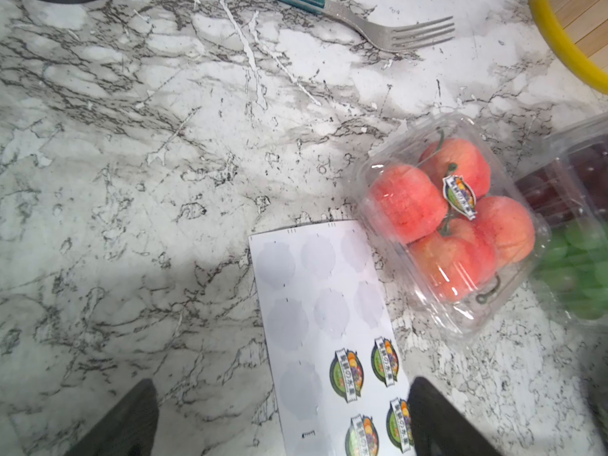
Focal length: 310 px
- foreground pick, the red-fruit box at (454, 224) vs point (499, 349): the red-fruit box at (454, 224)
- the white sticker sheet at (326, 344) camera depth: 16.1 centimetres
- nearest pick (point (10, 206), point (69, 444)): point (69, 444)
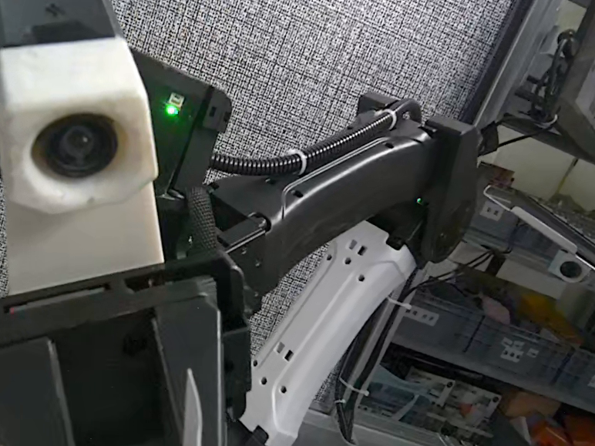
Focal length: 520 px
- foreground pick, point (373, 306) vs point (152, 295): point (152, 295)
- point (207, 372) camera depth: 12.9 centimetres
